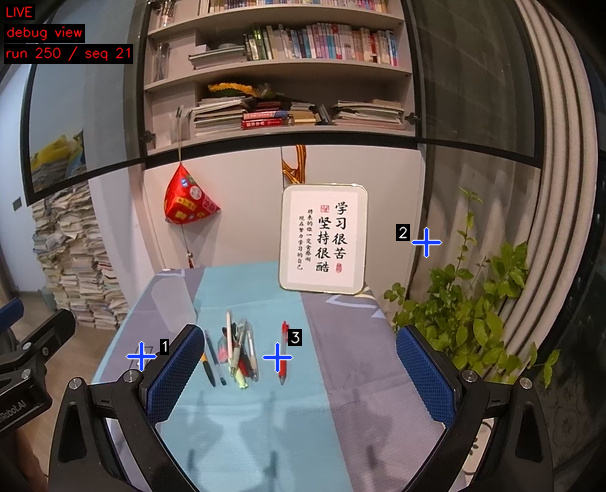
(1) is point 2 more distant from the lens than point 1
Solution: Yes
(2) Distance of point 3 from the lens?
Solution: The camera is 0.362 meters from point 3.
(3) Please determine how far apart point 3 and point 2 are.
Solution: I get 0.843 meters.
